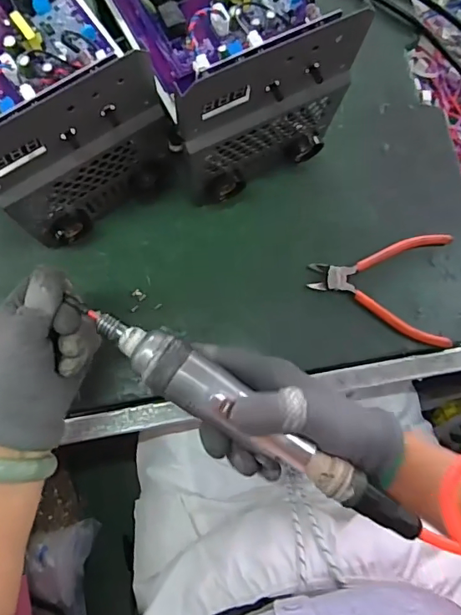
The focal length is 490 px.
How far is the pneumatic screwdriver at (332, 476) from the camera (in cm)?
34.8
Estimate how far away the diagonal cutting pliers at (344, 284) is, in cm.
49.3
